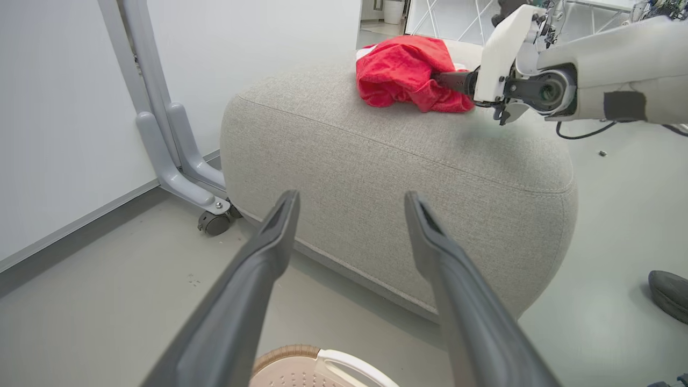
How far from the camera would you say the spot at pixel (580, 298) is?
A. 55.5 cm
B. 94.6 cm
A. 55.5 cm
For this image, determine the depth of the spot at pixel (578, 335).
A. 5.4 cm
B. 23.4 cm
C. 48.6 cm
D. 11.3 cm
C. 48.6 cm
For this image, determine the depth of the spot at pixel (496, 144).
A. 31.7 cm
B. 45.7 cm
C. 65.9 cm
A. 31.7 cm
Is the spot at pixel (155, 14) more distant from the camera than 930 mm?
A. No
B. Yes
A. No
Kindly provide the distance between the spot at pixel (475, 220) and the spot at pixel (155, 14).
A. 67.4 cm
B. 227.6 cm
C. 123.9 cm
A. 67.4 cm
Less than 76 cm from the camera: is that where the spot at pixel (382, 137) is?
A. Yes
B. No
A. Yes
